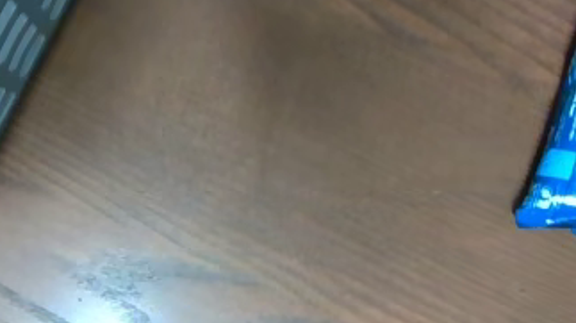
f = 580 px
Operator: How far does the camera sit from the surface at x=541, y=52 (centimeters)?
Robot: Its depth is about 40 centimeters.
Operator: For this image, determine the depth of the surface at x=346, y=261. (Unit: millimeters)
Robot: The depth is 372 millimeters.
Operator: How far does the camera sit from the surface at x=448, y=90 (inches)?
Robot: 15 inches.
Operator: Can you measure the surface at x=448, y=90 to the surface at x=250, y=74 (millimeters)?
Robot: 129 millimeters
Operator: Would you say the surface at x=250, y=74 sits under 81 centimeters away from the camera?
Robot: yes
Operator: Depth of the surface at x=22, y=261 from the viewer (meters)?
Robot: Maybe 0.34 meters.
